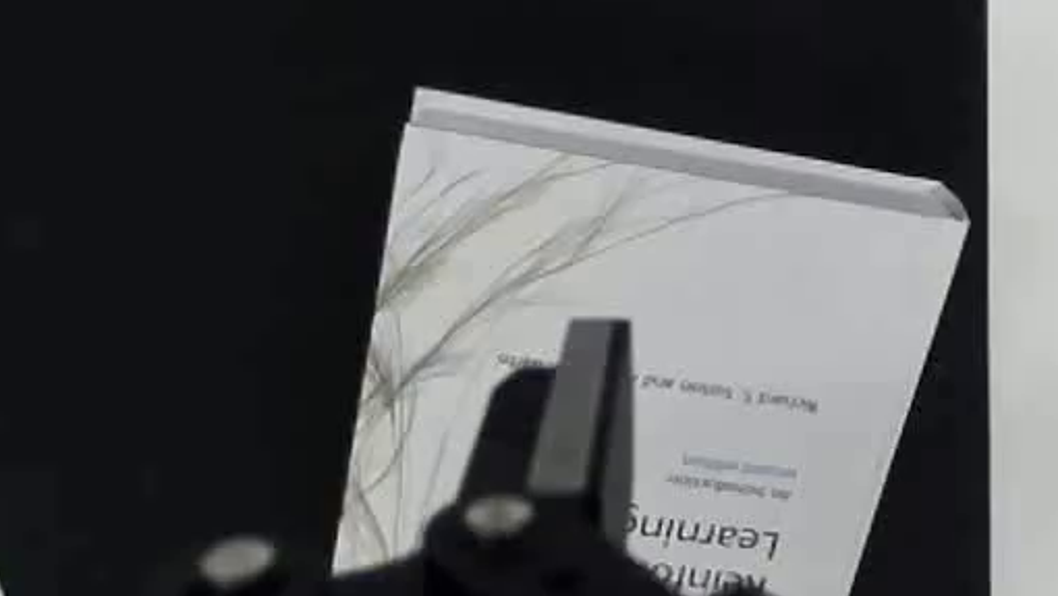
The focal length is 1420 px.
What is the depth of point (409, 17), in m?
0.452
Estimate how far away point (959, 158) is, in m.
0.496
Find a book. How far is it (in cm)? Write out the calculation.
Location: (768, 258)
Opposite edges: (372, 328), (904, 416)
Apparent size = sqrt((904 - 372)^2 + (416 - 328)^2) = 539 px
Real size: about 18.1 cm
Distance from the camera = focal length * real size / apparent size = 1420 * 18.1 / 539 = 47.7 cm
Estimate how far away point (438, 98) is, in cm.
46.1
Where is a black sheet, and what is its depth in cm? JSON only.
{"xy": [142, 15], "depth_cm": 44.2}
